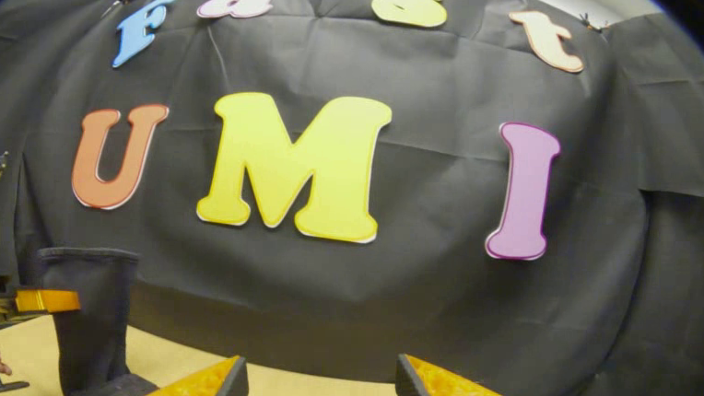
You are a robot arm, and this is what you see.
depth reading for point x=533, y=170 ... 505 mm
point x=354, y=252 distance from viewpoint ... 527 mm
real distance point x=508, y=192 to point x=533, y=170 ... 80 mm
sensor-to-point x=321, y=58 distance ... 597 mm
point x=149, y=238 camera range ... 538 mm
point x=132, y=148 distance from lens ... 569 mm
